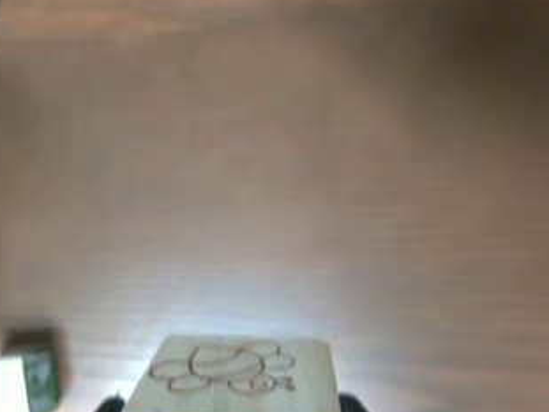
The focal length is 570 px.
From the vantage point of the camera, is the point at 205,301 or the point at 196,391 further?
the point at 205,301

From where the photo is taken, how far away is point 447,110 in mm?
261

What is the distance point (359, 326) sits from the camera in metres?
0.265

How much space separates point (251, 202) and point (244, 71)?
61mm

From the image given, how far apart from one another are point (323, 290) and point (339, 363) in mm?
34

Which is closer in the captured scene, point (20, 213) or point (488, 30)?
point (488, 30)

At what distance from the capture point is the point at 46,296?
0.282 m

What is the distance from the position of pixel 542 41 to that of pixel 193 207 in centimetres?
16.9

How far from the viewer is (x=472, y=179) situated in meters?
0.260

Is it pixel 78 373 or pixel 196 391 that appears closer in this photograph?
pixel 196 391

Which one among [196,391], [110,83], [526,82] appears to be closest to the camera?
[196,391]

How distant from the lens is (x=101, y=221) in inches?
10.97

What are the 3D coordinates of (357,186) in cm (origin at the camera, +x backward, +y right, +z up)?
(-26.5, 3.7, 0.8)

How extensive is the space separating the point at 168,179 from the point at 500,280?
0.157 meters

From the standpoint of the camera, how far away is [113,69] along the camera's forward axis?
0.912 feet

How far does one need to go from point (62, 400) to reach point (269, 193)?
0.150 metres

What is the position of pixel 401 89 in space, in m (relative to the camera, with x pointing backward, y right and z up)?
(-0.263, 0.055, 0.051)

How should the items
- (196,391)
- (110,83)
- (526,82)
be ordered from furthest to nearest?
1. (110,83)
2. (526,82)
3. (196,391)

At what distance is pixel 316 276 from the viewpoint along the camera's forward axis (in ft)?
0.876

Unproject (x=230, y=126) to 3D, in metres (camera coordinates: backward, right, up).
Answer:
(-0.272, -0.021, 0.037)

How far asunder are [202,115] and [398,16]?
0.098m

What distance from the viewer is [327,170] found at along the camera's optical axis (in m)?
0.267

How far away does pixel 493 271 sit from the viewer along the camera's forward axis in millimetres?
259
